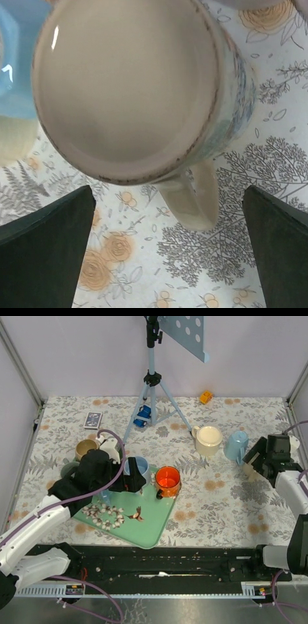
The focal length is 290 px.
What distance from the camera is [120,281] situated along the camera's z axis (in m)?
0.276

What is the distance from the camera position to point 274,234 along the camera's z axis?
104mm

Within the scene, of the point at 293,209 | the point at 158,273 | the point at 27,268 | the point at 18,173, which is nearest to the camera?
the point at 27,268

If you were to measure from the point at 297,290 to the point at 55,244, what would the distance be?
8.2cm

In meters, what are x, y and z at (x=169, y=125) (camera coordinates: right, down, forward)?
(0.005, -0.009, 0.095)

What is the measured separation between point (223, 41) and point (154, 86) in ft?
0.084

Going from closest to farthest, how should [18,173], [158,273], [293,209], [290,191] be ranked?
[293,209] < [290,191] < [158,273] < [18,173]

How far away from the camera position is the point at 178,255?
25.1 centimetres

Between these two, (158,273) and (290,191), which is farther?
(158,273)

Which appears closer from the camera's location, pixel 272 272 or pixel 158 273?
pixel 272 272

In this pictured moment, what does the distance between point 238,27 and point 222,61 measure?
147 millimetres

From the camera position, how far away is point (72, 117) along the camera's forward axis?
108 mm

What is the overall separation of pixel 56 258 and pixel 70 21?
0.085m

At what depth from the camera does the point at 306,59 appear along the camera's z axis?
0.645ft

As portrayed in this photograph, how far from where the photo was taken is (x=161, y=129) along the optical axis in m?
0.096

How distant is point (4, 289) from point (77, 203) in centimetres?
5.6

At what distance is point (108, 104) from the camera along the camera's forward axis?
4.00 inches

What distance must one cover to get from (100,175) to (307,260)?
0.242 ft

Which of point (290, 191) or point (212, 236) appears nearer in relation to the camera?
point (290, 191)

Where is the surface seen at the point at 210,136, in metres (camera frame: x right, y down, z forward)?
(0.019, -0.006, 0.096)

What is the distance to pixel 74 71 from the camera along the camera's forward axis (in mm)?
105

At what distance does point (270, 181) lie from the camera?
0.709 ft

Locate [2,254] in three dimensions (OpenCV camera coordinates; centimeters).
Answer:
(-3.8, 2.5, 7.2)
